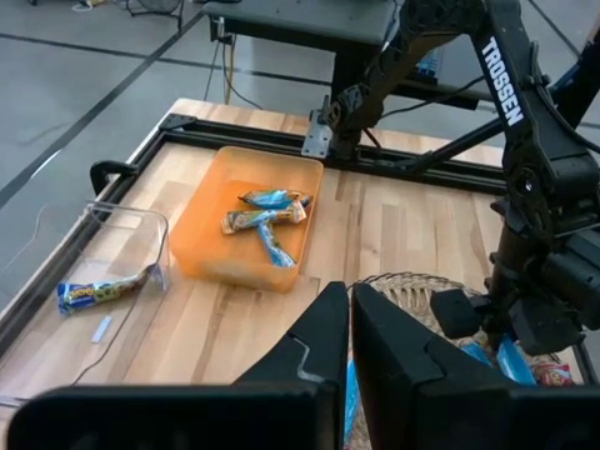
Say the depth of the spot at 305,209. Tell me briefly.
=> 70.0 cm or so.
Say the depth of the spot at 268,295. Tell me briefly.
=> 57.6 cm or so.
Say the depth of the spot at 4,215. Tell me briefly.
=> 183.9 cm or so.
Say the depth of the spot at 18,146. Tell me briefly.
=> 220.4 cm or so.
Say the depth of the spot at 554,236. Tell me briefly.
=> 36.4 cm or so.
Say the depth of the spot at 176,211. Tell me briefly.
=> 68.5 cm or so.
